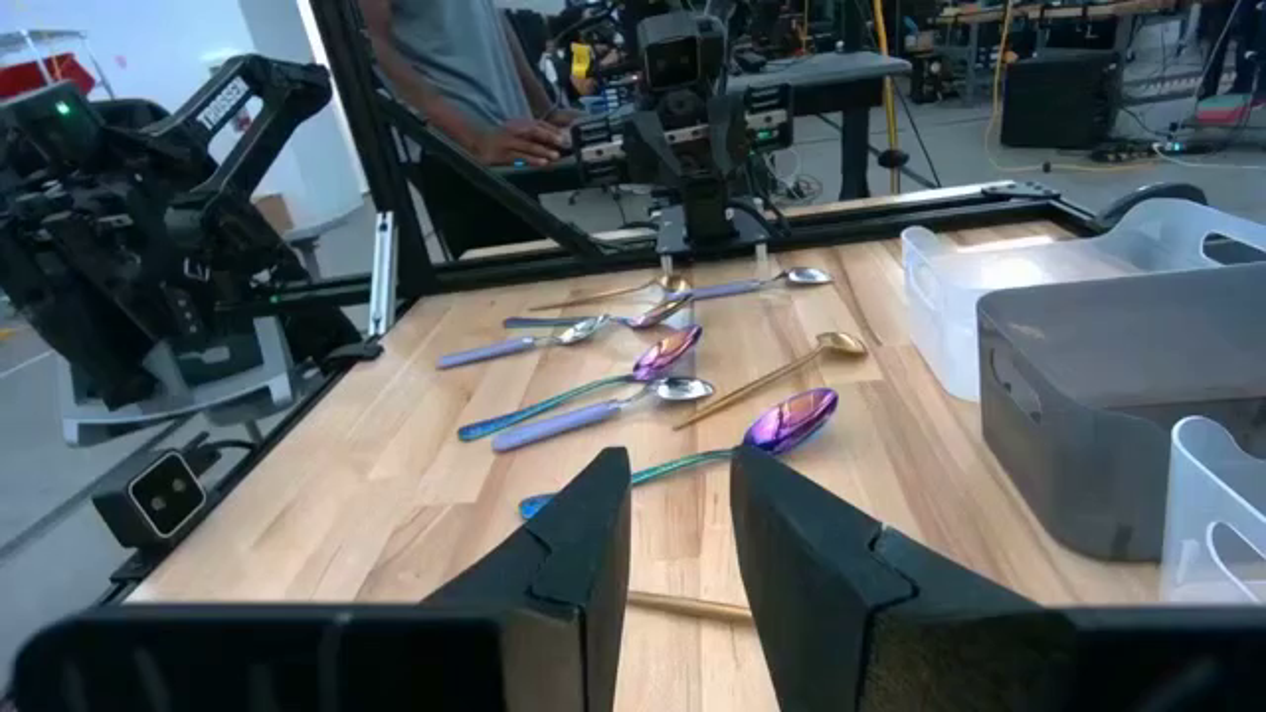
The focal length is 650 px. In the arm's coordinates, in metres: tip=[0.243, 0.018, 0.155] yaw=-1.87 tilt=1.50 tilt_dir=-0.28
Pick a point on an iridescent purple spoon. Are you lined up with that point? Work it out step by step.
Iridescent purple spoon: at (798, 416)
Going straight down, the gripper lands: below the image
Error right in the image ≈ 0.072 m
Error up in the image ≈ 0.249 m
Image right, in the arm's axes = (cos(yaw), sin(yaw)) = (cos(-1.87), sin(-1.87)) = (-0.295, -0.956)
Image up, in the arm's axes = (-sin(yaw), cos(yaw)) = (0.956, -0.295)
Move = error right × image right + error up × image up = 0.072 × (-0.295, -0.956) + 0.249 × (0.956, -0.295) = (0.217, -0.142) m
Goal = tip + move = (0.243, 0.018) + (0.217, -0.142) = (0.460, -0.124) m
Distance to move = √(0.217² + (-0.142)²) = 0.259 m
Lined up (within 0.02 m)? 0.259 ≥ 0.02, so no
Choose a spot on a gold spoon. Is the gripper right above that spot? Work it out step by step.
Gold spoon: at (837, 343)
Going straight down, the gripper lands: below the image
Error right in the image ≈ 0.128 m
Error up in the image ≈ 0.365 m
Image right, in the arm's axes = (cos(yaw), sin(yaw)) = (cos(-1.87), sin(-1.87)) = (-0.295, -0.956)
Image up, in the arm's axes = (-sin(yaw), cos(yaw)) = (0.956, -0.295)
Move = error right × image right + error up × image up = 0.128 × (-0.295, -0.956) + 0.365 × (0.956, -0.295) = (0.311, -0.230) m
Goal = tip + move = (0.243, 0.018) + (0.311, -0.230) = (0.554, -0.212) m
Distance to move = √(0.311² + (-0.230)²) = 0.387 m
Lined up (within 0.02 m)? 0.387 ≥ 0.02, so no
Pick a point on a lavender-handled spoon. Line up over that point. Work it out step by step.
Lavender-handled spoon: at (675, 388)
Going straight down, the gripper lands: below the image
Error right in the image ≈ 0.000 m
Error up in the image ≈ 0.330 m
Image right, in the arm's axes = (cos(yaw), sin(yaw)) = (cos(-1.87), sin(-1.87)) = (-0.295, -0.956)
Image up, in the arm's axes = (-sin(yaw), cos(yaw)) = (0.956, -0.295)
Move = error right × image right + error up × image up = 0.000 × (-0.295, -0.956) + 0.330 × (0.956, -0.295) = (0.315, -0.097) m
Goal = tip + move = (0.243, 0.018) + (0.315, -0.097) = (0.558, -0.079) m
Distance to move = √(0.315² + (-0.097)²) = 0.330 m
Lined up already (within 0.02 m)? 0.330 ≥ 0.02, so no
